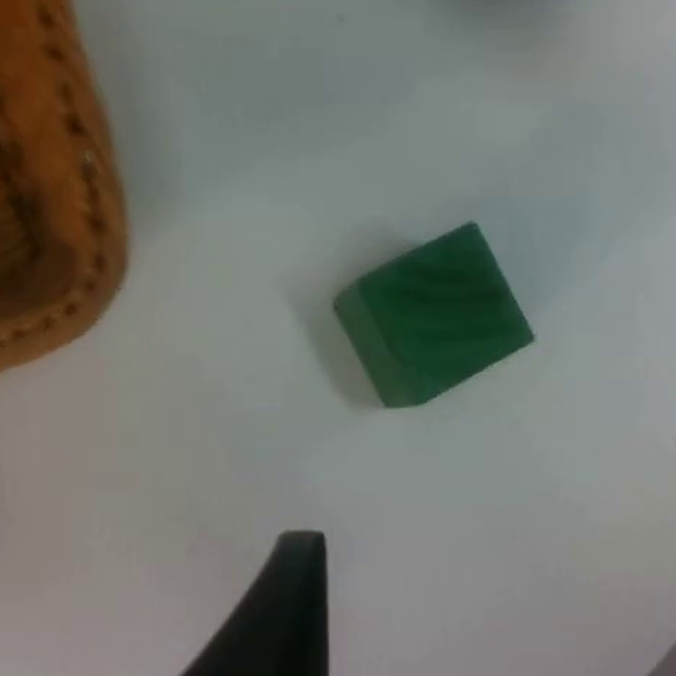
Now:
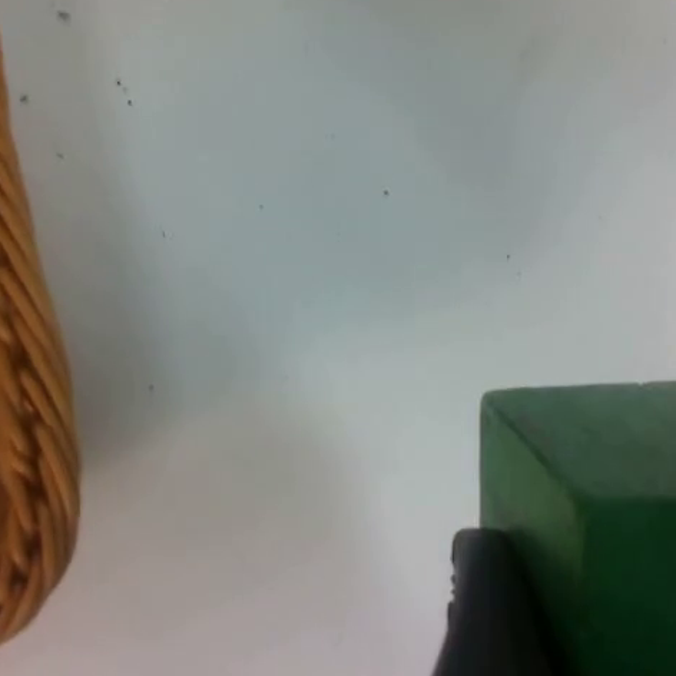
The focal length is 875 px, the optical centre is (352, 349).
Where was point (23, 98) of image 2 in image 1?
out of view
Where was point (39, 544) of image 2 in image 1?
[104, 260]
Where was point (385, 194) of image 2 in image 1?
[337, 15]
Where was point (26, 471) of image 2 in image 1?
[88, 209]
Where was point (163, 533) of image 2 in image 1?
[183, 293]
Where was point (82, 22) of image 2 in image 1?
out of view
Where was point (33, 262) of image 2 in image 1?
[74, 52]
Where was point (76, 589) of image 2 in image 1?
[119, 337]
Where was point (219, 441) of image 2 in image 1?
[220, 221]
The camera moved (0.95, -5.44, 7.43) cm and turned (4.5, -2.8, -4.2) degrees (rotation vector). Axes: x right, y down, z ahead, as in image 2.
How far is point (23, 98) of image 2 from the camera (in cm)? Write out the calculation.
Same point in image 1: out of view, so can't triangulate
Estimated depth ~ 27.7 cm
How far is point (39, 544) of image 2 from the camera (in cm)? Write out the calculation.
Same point in image 1: (104, 260)
Lens distortion: small
Without the rotation = (104, 260) rotated by (-4.5, 2.8, 4.2) degrees = (155, 314)
Shift in y = 314 - 544 = -230 px
Pixels from centre = 314 - 349 = -35 px
Depth = (focal length * move down - pixels from centre * move ahead) / shift = (875 * (-5.44) - (-35) * 7.43) / (-230) = (-4760 - (-260.05)) / (-230) = -4499.95 / (-230) = 19.6 cm
